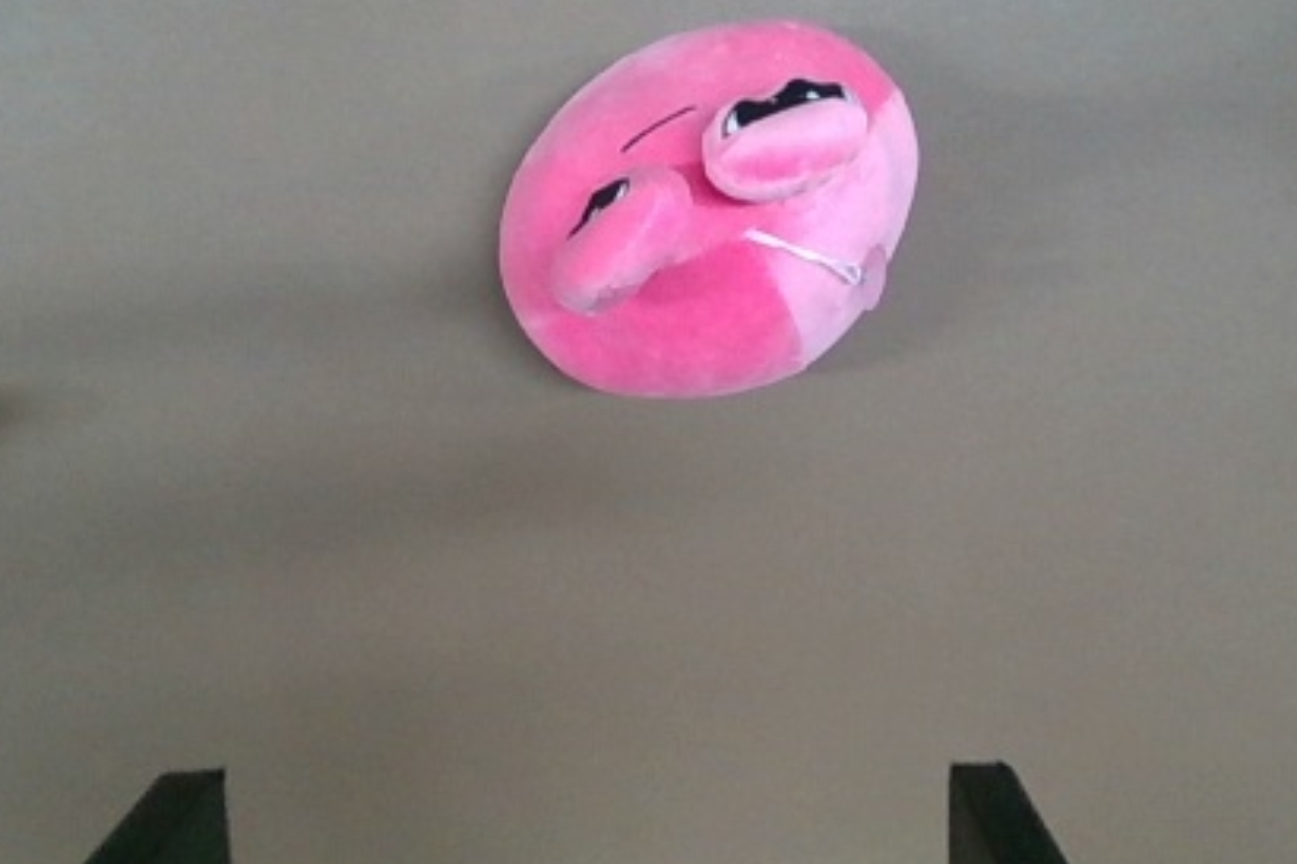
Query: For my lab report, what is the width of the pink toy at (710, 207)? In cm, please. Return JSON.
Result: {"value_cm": 17.1}
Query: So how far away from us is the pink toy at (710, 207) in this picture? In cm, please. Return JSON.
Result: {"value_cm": 44.7}
